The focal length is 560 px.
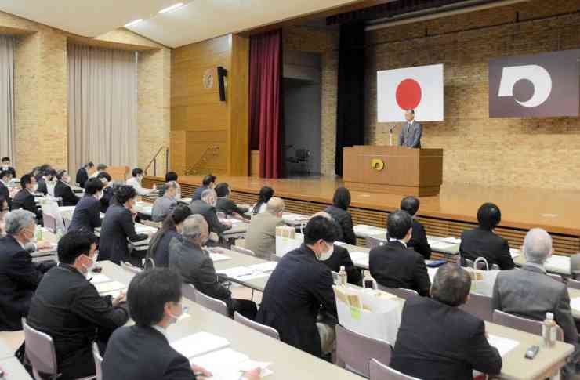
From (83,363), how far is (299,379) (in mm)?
1295

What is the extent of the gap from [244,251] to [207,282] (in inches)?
56.6

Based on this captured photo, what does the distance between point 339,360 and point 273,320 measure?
44 centimetres

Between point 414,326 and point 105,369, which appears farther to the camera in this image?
point 414,326

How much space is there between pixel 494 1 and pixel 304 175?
6.96m

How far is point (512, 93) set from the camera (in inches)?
493

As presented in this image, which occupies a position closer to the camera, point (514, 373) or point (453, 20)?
point (514, 373)

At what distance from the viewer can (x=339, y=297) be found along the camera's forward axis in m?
3.03

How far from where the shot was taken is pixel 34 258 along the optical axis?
199 inches

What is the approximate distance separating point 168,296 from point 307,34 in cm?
1566

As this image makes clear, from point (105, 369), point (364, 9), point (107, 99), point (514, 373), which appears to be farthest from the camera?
point (107, 99)

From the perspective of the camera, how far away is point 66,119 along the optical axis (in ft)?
49.3

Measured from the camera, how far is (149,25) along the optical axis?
15375mm

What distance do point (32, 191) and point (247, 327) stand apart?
653cm

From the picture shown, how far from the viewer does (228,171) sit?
1540 centimetres

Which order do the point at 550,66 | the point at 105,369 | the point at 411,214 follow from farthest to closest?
the point at 550,66
the point at 411,214
the point at 105,369

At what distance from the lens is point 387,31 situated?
16016 mm

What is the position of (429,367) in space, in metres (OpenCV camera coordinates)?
(0.60, 0.77, 2.44)

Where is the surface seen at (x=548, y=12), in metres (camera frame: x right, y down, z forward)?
(5.78, -3.96, 12.63)

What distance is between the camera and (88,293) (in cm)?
291

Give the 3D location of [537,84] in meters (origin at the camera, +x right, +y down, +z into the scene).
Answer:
(5.28, -2.26, 12.05)

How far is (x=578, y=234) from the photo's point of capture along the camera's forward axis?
6.50 m

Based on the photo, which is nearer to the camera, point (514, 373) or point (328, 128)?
point (514, 373)
